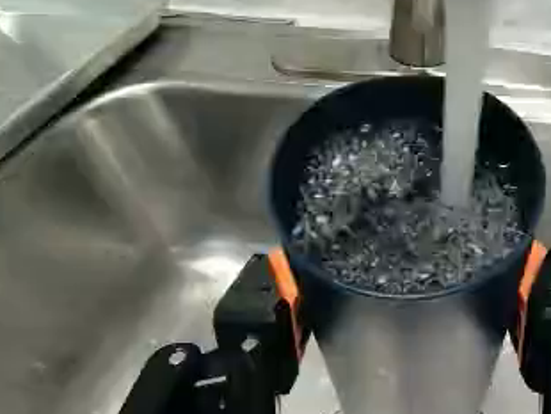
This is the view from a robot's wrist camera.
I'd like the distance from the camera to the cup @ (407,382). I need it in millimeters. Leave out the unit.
115
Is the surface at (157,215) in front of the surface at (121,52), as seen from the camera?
no
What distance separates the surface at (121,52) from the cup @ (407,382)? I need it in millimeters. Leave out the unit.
380
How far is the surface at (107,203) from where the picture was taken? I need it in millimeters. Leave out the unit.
435
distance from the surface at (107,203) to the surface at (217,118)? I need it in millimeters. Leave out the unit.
125
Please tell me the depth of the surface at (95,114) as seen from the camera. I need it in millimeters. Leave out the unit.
388
